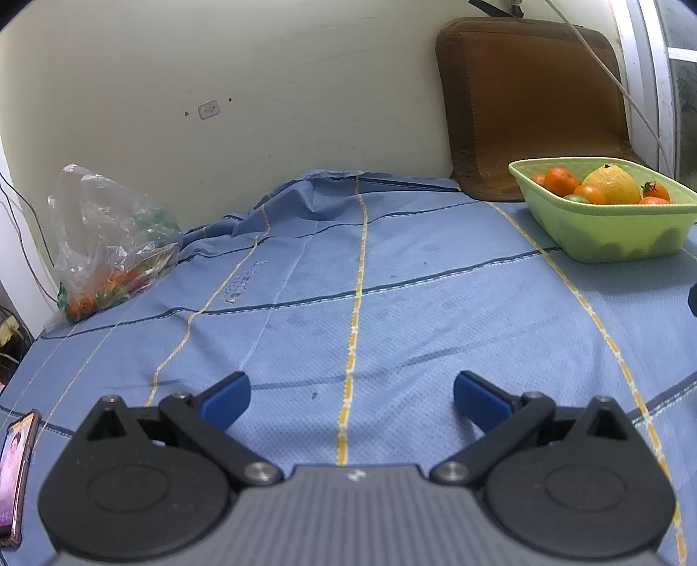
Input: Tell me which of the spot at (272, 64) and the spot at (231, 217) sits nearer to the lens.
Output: The spot at (272, 64)
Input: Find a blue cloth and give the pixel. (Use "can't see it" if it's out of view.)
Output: (348, 305)
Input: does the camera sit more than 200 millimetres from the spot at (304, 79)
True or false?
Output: True
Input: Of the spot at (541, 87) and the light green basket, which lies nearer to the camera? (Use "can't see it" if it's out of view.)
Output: The light green basket
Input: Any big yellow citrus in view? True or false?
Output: True
